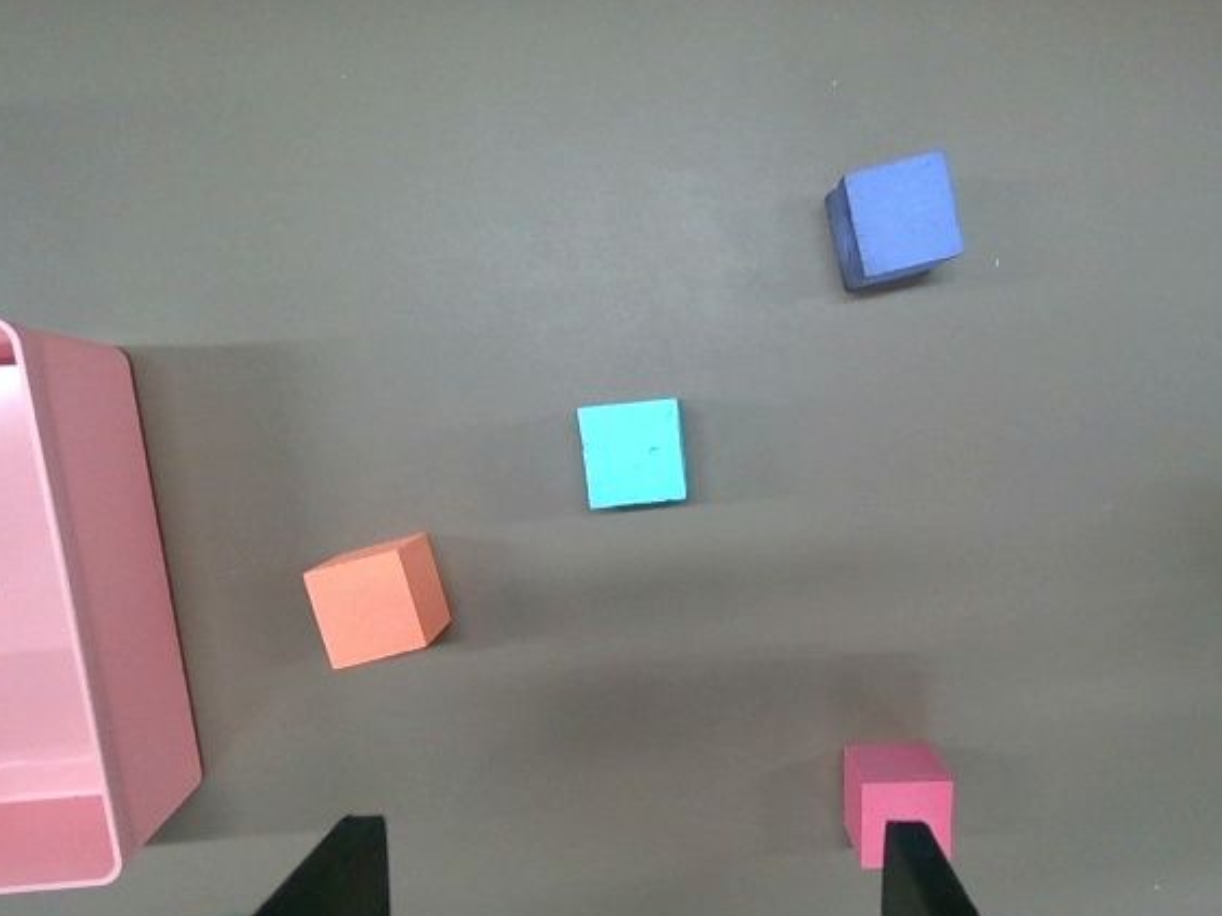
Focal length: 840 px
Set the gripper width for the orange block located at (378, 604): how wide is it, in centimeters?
7.7 cm
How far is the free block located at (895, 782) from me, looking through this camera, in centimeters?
53.3 cm
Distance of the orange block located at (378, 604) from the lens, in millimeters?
503 mm
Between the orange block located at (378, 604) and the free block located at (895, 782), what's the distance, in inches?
13.3 in
